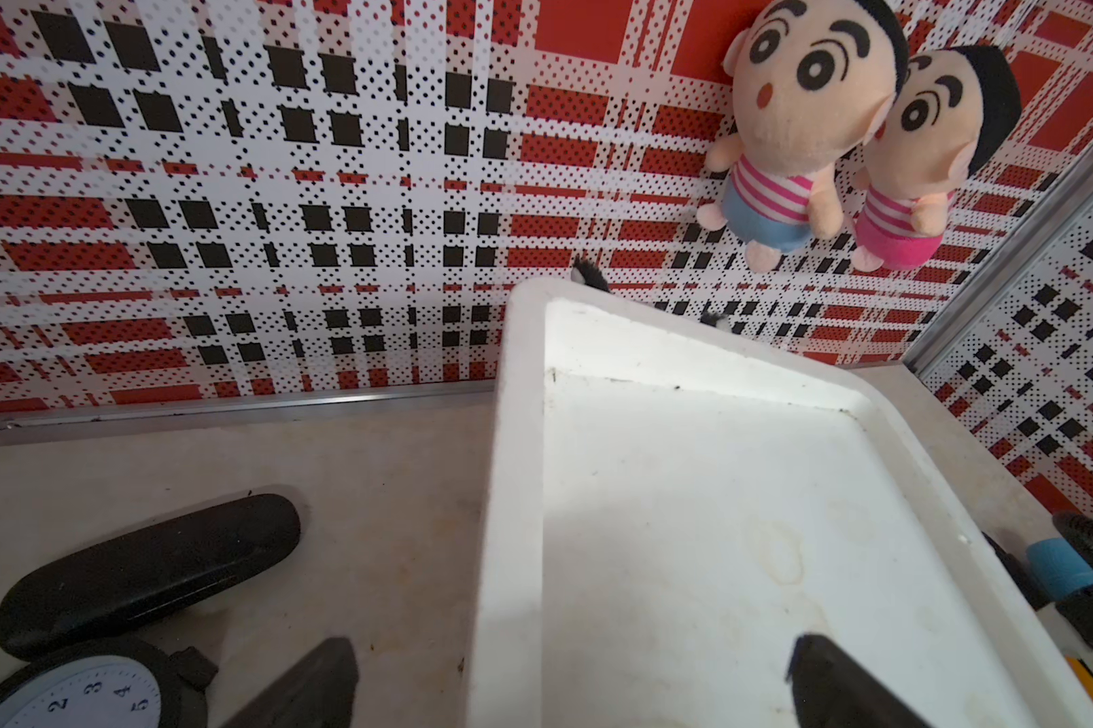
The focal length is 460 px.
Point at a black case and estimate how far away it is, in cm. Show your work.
Position in the image: (168, 565)
Edge pixels: (131, 532), (161, 616)
Apparent span = sqrt((161 - 131)^2 + (616 - 532)^2) = 89 px
Real span: about 5.7 cm
Distance = focal length * real span / apparent span = 460 * 5.7 / 89 = 29.5 cm
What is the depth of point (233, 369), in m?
0.432
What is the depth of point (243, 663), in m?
0.294
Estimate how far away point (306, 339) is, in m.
0.436
